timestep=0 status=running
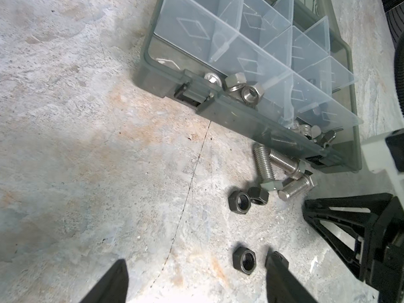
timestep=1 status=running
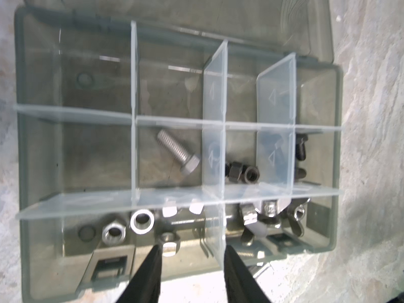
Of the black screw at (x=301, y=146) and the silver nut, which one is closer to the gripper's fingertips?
the silver nut
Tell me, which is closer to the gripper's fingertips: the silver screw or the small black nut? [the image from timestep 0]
the small black nut
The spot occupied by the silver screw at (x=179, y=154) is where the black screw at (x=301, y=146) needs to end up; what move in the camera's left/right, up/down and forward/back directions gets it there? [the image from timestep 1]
left: 155 millimetres; down: 10 millimetres; back: 39 millimetres
